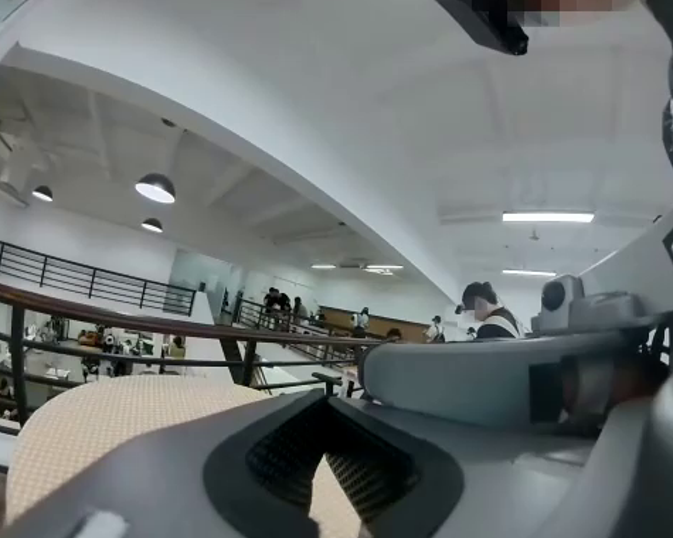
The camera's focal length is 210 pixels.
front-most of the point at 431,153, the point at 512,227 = point at 431,153
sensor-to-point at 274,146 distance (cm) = 153
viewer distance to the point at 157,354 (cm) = 573
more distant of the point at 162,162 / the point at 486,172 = point at 162,162
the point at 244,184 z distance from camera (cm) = 530
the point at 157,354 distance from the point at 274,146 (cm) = 819
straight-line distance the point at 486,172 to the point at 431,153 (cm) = 107
